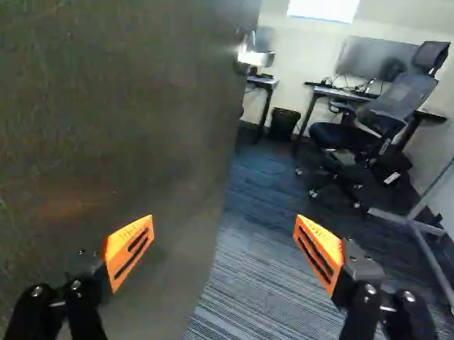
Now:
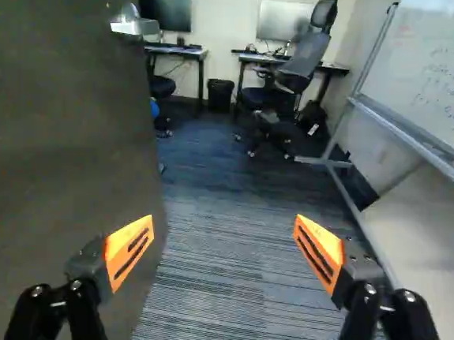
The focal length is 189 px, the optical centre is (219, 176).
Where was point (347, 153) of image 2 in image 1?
[438, 216]
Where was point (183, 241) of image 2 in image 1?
[229, 284]
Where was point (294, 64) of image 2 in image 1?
[385, 104]
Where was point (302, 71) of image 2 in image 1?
[396, 113]
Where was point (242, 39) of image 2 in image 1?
[318, 72]
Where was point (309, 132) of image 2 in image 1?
[385, 181]
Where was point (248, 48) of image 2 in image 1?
[323, 81]
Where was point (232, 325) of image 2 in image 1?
out of view
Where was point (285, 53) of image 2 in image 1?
[366, 90]
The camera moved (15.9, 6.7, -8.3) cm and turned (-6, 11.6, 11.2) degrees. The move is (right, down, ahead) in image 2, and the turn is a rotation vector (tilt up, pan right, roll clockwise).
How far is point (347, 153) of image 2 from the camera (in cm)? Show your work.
Same point in image 1: (438, 216)
Lens distortion: too large to triangulate
Depth ~ 188.2 cm
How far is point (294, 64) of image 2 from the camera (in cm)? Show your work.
Same point in image 1: (385, 104)
Lens distortion: small
Without the rotation = (385, 104) rotated by (6, -11.6, -11.2) degrees = (317, 67)
Parallax in x = 317 - 294 = 23 px
Pixels from centre = 317 - 219 = 98 px
Depth = (focal length * move right - pixels from centre * move ahead) / parallax = (189 * 15.9 - 98 * (-8.3)) / 23 = (3005.1 - (-813.4)) / 23 = 3818.5 / 23 = 166.0 cm
